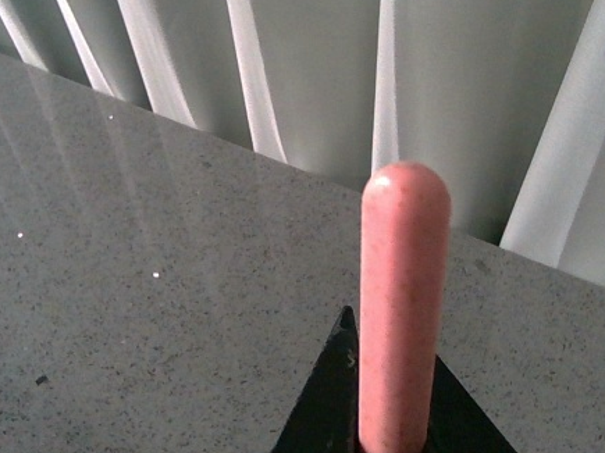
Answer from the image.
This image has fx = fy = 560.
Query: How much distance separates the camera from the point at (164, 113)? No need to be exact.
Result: From the viewpoint of this photo, the point at (164, 113) is 61 cm away.
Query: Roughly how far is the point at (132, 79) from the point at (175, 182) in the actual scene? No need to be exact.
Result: Between the point at (132, 79) and the point at (175, 182), the distance is 18 cm.
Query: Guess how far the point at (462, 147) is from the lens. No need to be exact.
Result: The point at (462, 147) lies at roughly 41 cm from the camera.
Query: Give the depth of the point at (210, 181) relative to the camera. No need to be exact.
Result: Relative to the camera, the point at (210, 181) sits at a depth of 52 cm.
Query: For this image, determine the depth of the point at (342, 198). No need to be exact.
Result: The distance from the camera to the point at (342, 198) comes out to 49 cm.
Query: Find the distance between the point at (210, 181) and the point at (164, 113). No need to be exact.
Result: From the point at (210, 181) to the point at (164, 113) it is 14 cm.
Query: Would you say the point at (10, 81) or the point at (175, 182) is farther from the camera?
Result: Of the point at (10, 81) and the point at (175, 182), the one farther from the camera is the point at (10, 81).
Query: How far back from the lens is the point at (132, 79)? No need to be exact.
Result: The z-distance from the camera to the point at (132, 79) is 63 cm.
